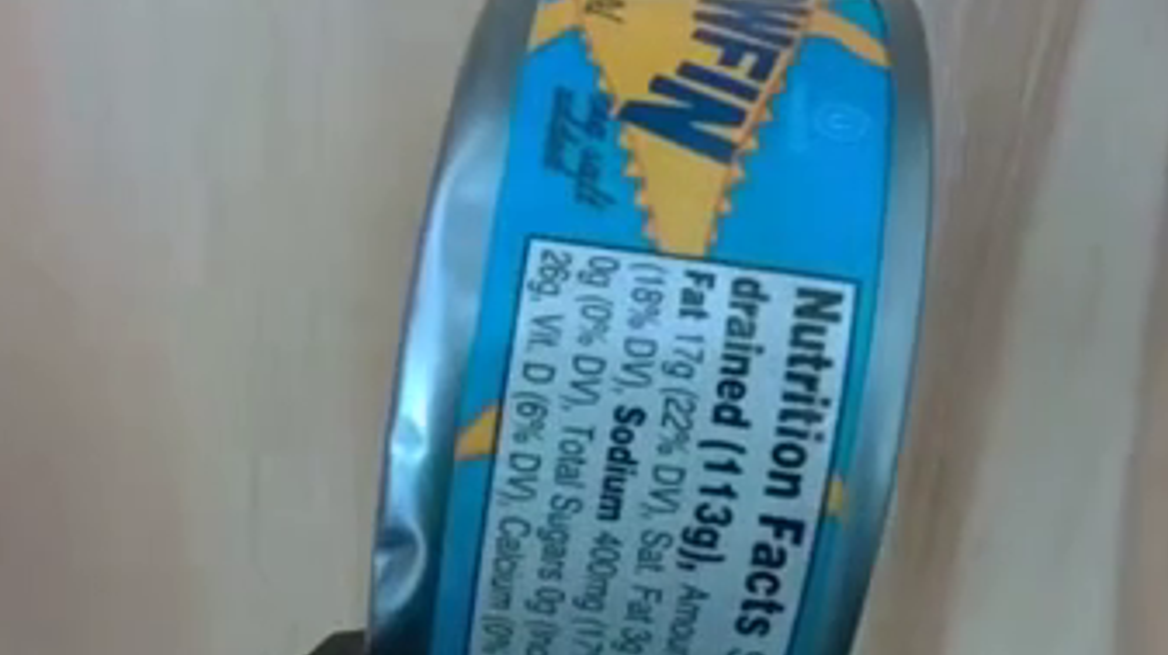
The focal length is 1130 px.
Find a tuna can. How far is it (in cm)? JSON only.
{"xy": [646, 414], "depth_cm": 7.6}
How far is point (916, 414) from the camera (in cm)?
18.8
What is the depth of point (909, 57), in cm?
8.2
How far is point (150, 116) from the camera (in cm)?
18.4
